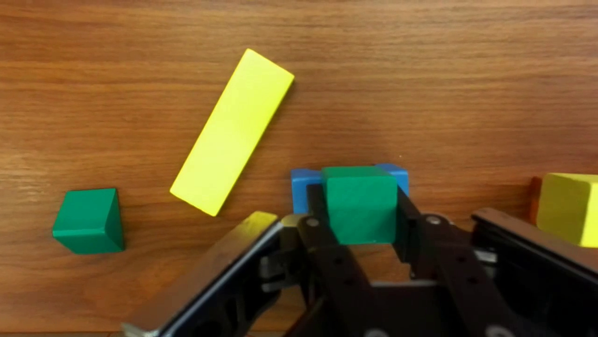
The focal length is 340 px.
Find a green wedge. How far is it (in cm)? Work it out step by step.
Location: (88, 220)
Opposite edges: (85, 190), (89, 253)
Span in the image = √((89 - 85)² + (253 - 190)²) = 63 px
Real span ≈ 3.8 cm
Distance = focal length · real span / span in the image = 340 · 3.8 / 63 = 20.5 cm
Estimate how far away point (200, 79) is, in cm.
19.7
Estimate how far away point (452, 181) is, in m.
0.208
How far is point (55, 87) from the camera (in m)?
0.196
